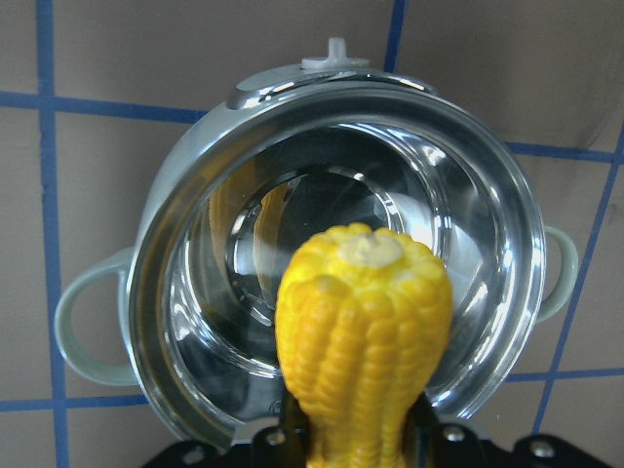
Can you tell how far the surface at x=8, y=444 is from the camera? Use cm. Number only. 37.2
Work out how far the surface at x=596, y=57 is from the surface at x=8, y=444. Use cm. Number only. 60.1
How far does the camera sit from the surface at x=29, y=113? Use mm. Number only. 305
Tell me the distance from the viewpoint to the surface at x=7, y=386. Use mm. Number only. 357
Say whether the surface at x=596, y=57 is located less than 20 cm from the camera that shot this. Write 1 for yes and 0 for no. 0
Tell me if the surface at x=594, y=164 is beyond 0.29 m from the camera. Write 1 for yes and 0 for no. 1
